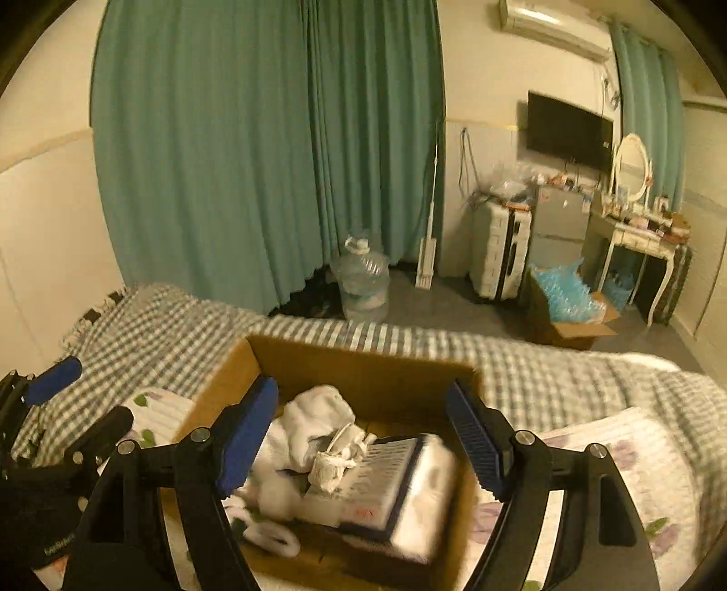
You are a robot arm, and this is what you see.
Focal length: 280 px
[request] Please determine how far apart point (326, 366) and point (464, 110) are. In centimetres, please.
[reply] 192.4 cm
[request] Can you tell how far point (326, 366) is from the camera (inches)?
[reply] 9.9 in
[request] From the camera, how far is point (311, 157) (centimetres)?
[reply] 175.1 cm
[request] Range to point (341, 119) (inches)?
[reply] 65.5 in
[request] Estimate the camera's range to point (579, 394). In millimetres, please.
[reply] 276 mm
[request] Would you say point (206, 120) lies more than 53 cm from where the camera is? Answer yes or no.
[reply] yes
